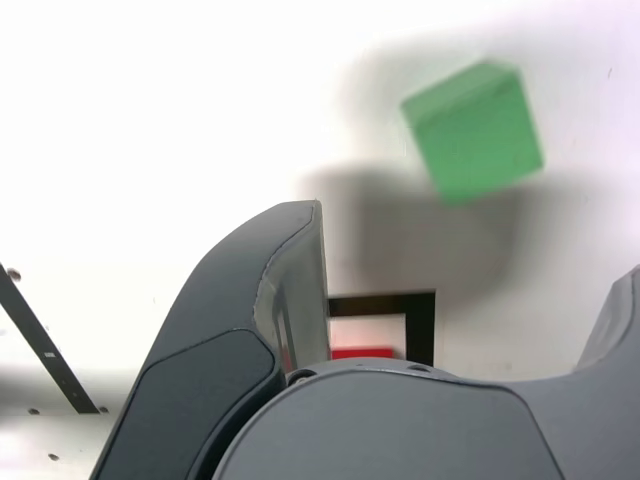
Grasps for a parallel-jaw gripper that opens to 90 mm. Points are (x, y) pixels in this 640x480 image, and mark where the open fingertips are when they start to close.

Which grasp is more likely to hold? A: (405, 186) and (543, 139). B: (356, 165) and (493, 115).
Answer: A

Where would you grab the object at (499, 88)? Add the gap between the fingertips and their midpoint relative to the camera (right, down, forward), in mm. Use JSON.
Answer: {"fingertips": [[393, 158], [533, 91]], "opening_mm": 63, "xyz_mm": [63, -50, 171]}

